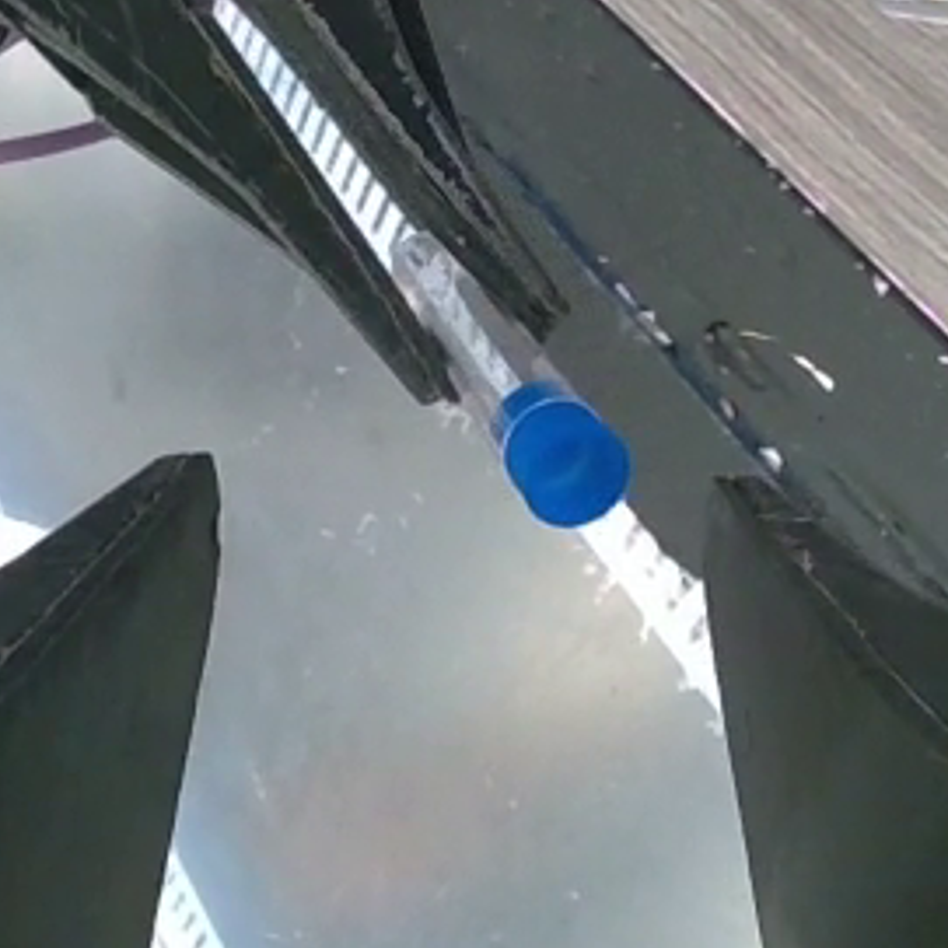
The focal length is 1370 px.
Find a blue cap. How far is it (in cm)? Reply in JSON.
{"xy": [564, 456], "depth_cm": 15.4}
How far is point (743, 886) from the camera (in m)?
0.381
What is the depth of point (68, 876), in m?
0.094
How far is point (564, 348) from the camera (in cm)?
40.8
